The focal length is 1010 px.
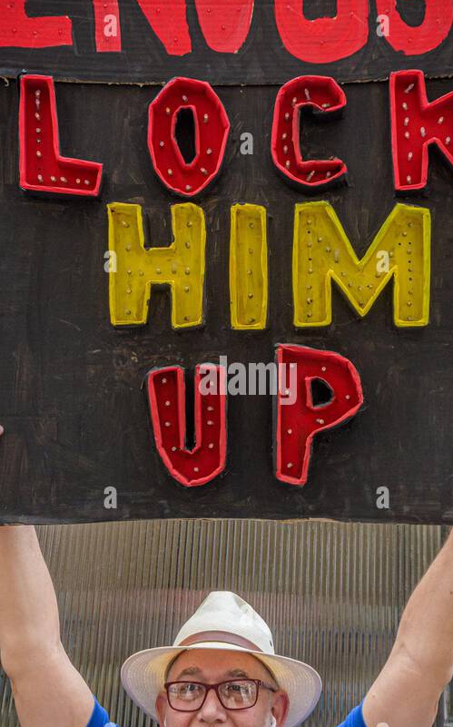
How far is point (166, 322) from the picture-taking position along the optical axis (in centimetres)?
281

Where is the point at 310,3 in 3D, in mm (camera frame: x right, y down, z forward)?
(246, -1045, 2987)

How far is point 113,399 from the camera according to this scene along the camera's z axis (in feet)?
9.08

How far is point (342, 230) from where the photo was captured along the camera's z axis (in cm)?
282

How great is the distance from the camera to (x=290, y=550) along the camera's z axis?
3.98 meters

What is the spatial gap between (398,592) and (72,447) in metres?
1.75

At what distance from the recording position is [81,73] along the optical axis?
2.94 metres

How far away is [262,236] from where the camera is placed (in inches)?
111

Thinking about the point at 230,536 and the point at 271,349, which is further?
the point at 230,536

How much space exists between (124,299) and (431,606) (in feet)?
3.97

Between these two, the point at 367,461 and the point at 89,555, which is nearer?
the point at 367,461

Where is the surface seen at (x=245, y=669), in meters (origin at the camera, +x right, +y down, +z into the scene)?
(0.06, 0.89, 2.88)

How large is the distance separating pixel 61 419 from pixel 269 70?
116 cm

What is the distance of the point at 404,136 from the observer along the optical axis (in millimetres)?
2837

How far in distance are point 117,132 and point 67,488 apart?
1.02 metres

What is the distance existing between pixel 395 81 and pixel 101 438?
1.30 m

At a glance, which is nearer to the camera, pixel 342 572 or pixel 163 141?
pixel 163 141

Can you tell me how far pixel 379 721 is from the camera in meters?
2.76

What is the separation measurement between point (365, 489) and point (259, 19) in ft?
4.58

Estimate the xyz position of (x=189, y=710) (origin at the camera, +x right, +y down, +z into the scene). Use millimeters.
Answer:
(-107, 991, 2824)

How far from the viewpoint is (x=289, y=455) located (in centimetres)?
269
